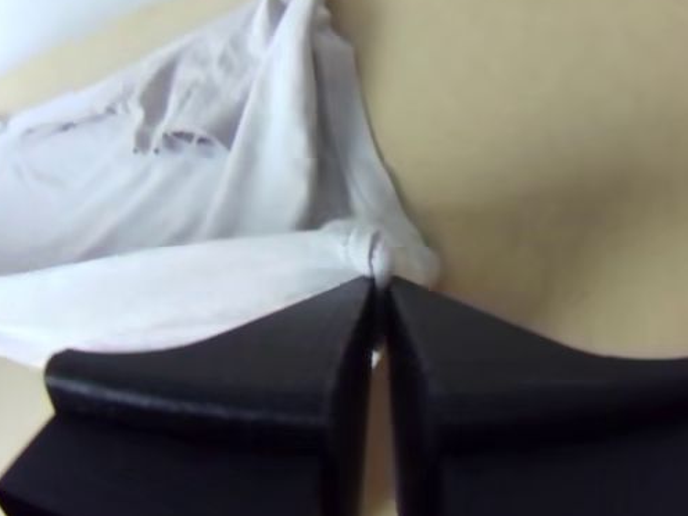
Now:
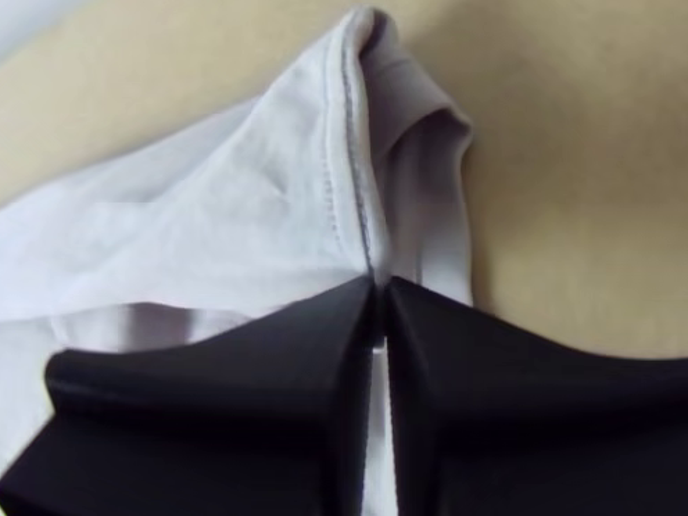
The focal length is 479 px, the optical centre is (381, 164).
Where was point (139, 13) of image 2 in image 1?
[226, 2]
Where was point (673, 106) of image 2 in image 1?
[508, 38]
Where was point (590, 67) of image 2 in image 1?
[469, 24]
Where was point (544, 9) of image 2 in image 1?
[452, 1]
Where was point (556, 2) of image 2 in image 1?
out of view
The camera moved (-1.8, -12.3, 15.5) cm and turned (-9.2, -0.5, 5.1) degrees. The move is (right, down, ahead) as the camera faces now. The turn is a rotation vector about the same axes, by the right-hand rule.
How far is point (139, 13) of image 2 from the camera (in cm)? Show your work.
Same point in image 1: (226, 2)
Lens distortion: too large to triangulate
Depth by eye ≈ 26.1 cm
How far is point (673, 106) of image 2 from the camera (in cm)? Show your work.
Same point in image 1: (508, 38)
Lens distortion: too large to triangulate
Depth by eye ≈ 13.8 cm
